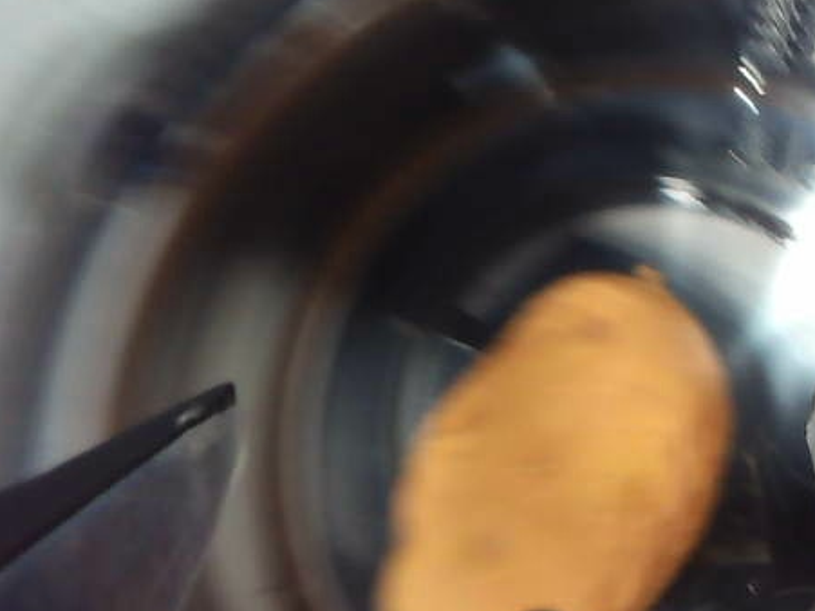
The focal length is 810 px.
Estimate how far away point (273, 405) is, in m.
0.204
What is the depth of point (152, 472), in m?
0.102
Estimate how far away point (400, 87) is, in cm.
20.0
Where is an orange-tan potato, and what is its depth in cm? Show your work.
Location: (559, 470)
Opposite edges: (435, 407), (676, 573)
Span in pixels = sqrt((676 - 435)**2 + (573 - 407)**2) = 293 px
Physical span ~ 5.7 cm
Depth = focal length * physical span / span in pixels = 810 * 5.7 / 293 = 15.8 cm
